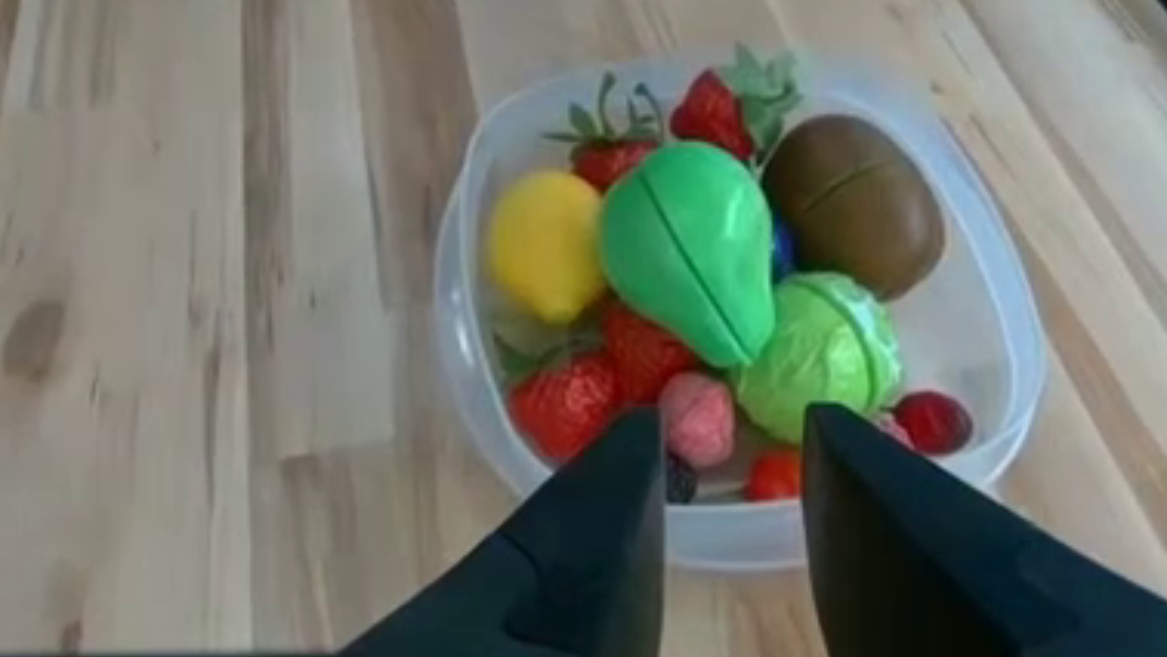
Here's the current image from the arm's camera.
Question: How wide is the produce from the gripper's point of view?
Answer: 5.7 cm

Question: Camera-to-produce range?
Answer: 27.9 cm

